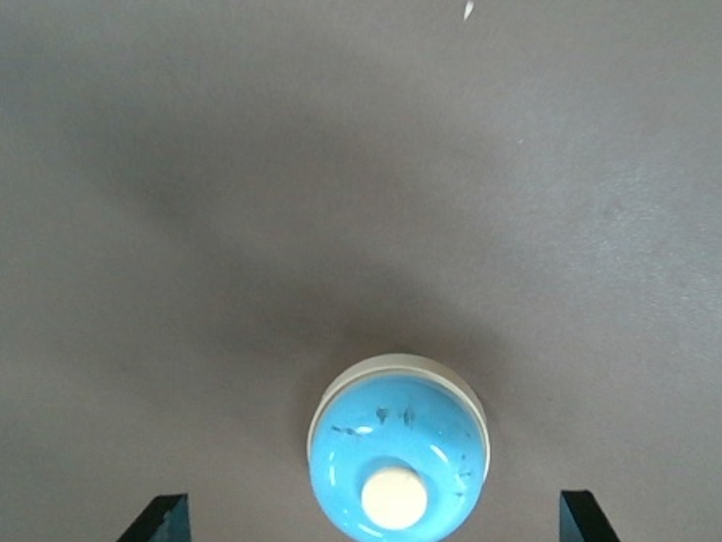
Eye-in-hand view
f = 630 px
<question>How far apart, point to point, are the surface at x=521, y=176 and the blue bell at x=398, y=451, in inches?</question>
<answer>3.9in</answer>
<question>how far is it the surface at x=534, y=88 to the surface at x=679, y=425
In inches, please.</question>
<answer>5.1in</answer>
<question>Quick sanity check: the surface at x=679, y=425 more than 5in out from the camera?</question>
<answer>yes</answer>
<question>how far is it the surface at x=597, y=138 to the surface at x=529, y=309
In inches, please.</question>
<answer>2.5in</answer>
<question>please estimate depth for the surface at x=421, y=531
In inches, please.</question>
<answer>7.7in</answer>
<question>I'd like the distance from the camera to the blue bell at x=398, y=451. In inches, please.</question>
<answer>7.5in</answer>
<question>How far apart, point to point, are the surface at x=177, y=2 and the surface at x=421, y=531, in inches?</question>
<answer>7.5in</answer>
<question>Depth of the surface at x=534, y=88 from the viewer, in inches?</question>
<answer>8.1in</answer>
